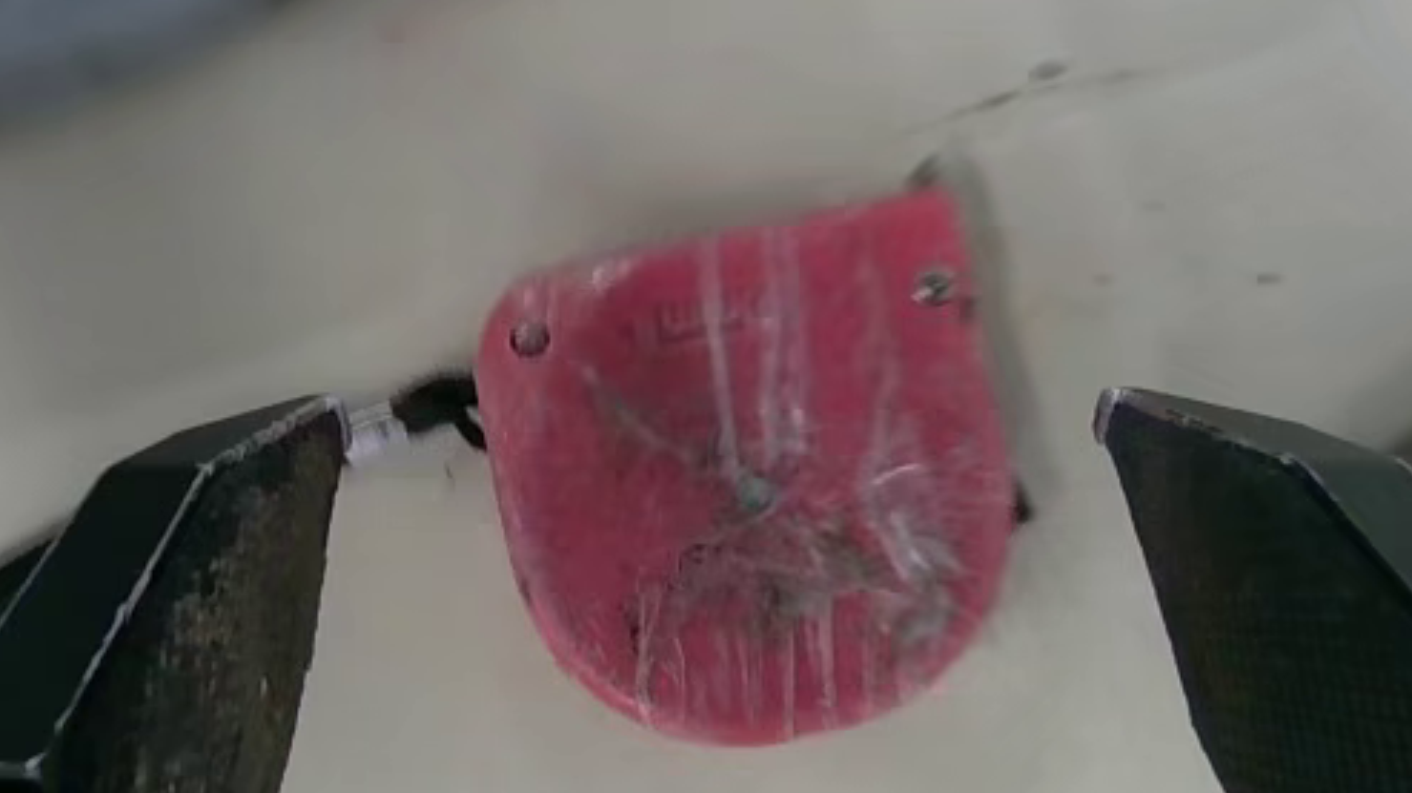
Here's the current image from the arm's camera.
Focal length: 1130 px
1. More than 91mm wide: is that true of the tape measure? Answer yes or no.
No
